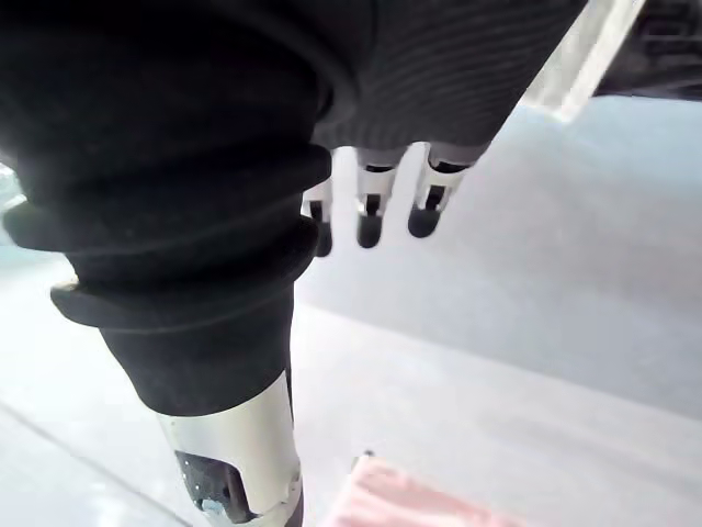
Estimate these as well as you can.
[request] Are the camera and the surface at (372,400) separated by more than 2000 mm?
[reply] no
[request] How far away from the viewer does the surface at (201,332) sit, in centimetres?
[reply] around 6.3 cm
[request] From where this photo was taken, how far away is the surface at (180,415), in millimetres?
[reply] around 75 mm
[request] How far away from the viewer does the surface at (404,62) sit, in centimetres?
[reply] around 5.6 cm
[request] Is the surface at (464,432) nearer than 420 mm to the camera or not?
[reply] no
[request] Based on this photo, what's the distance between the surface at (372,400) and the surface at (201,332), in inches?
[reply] around 32.7 in
